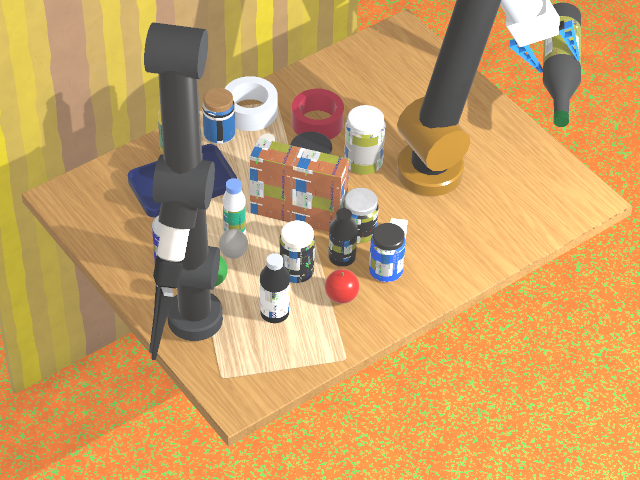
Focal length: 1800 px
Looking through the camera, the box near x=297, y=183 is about 11.4 ft away.
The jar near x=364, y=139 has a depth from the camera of 11.7 ft.
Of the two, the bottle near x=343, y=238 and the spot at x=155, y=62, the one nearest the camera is the spot at x=155, y=62.
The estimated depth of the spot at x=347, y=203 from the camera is 11.4 ft.
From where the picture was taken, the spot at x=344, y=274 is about 11.1 ft away.
